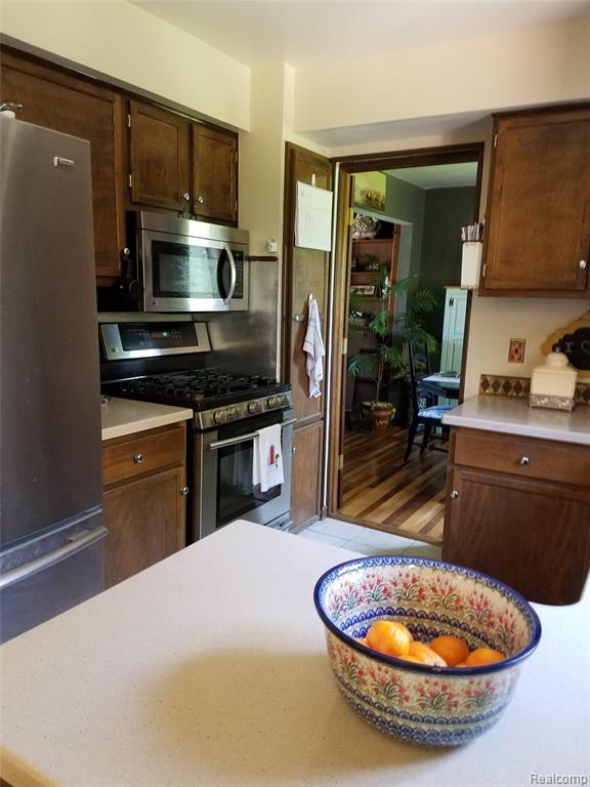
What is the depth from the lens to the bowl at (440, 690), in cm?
76.1
